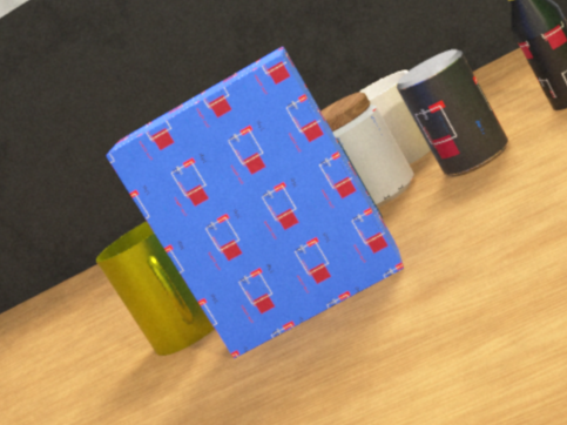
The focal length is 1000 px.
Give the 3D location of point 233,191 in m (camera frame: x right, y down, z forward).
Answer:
(-0.042, -0.017, 0.838)

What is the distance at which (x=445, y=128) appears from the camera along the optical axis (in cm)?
97.9

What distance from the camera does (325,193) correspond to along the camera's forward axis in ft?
2.74

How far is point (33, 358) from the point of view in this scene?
1.28 metres

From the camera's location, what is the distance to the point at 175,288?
3.063ft

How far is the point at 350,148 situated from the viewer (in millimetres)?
1034

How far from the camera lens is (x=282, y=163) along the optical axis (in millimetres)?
830

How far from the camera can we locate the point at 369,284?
0.86 metres

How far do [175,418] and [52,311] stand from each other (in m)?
0.70

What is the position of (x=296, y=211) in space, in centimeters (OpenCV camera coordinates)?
(1.1, -0.1, 84.1)

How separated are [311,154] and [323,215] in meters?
0.05

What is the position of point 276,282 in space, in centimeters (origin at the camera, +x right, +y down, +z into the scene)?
(-0.6, 6.0, 85.9)

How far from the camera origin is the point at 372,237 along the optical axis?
84.6 cm

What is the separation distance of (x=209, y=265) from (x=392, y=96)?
365 mm

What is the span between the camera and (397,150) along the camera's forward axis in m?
1.06

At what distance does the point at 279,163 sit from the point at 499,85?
0.52m
